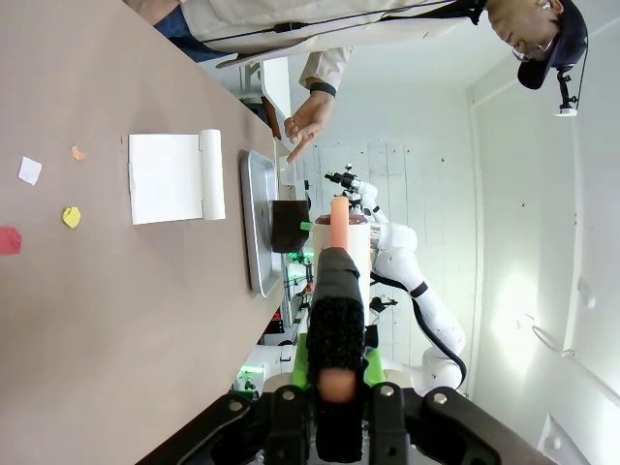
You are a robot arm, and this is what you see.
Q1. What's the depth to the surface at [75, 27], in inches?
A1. Around 9.2 in.

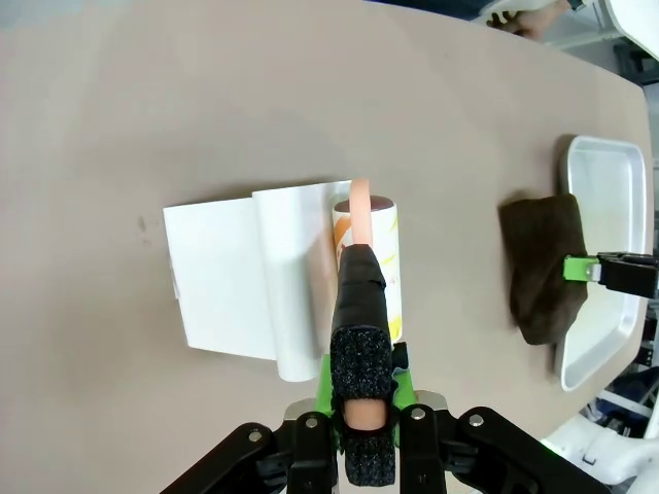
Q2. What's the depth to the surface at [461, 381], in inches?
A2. Around 14.8 in.

